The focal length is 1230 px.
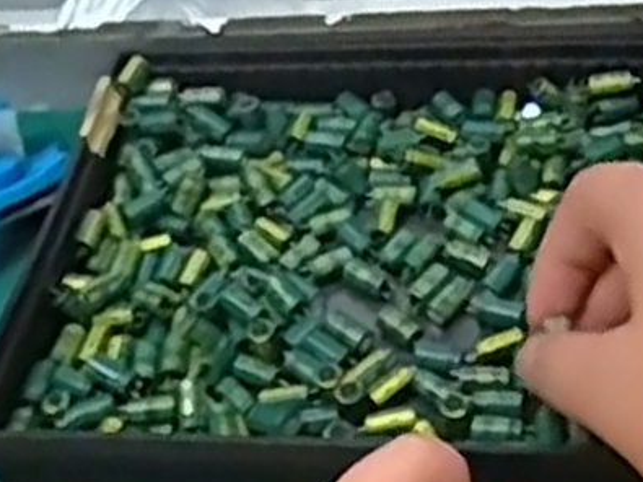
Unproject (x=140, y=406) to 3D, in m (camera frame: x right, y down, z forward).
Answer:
(-0.052, 0.048, 0.359)

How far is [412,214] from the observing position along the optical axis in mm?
403

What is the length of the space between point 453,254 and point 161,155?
0.112 metres

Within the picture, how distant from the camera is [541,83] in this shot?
42.0 centimetres

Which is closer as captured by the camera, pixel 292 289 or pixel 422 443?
pixel 422 443

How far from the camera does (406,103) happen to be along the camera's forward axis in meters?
0.434

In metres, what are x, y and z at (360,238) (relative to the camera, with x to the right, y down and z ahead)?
(0.013, -0.001, 0.399)

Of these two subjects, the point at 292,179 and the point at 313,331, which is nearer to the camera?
the point at 313,331

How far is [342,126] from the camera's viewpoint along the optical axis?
429mm

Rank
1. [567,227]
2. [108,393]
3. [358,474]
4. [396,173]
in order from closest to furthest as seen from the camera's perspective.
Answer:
[358,474], [567,227], [108,393], [396,173]

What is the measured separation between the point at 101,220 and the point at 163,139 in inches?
1.67

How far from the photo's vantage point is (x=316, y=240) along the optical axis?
1.318ft

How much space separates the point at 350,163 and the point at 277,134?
0.031 metres

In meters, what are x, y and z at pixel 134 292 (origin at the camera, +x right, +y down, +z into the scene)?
(-0.058, 0.016, 0.388)

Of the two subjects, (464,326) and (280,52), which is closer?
(464,326)

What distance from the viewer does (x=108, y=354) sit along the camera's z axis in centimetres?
37.4

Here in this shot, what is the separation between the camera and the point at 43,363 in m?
0.375

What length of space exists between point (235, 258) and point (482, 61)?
4.35 inches

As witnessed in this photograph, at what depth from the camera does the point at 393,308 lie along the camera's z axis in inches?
14.82

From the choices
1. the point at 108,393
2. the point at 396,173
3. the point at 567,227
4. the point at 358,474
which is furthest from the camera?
the point at 396,173

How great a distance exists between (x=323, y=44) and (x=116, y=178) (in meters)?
0.085

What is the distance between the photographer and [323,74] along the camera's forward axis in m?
0.436

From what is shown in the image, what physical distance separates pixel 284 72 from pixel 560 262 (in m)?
0.154
